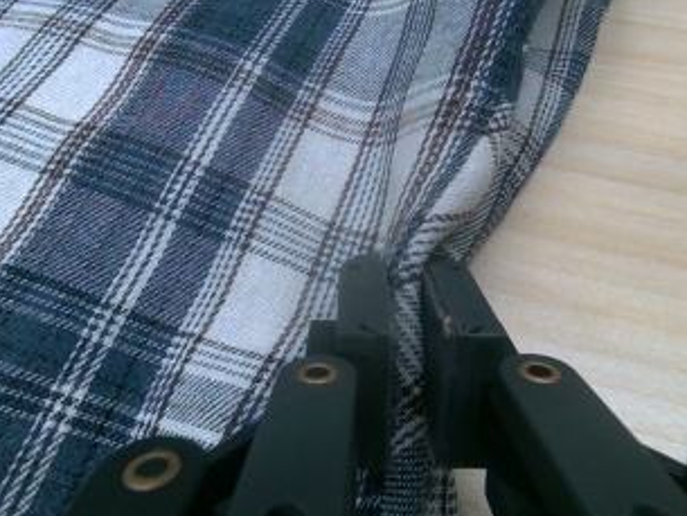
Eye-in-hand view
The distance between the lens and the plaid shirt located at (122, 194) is 103 mm.
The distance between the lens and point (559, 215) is 122 mm.
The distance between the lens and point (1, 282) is 96 mm.
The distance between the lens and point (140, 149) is 108 mm.
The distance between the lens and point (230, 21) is 130 mm.
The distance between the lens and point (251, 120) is 114 mm.
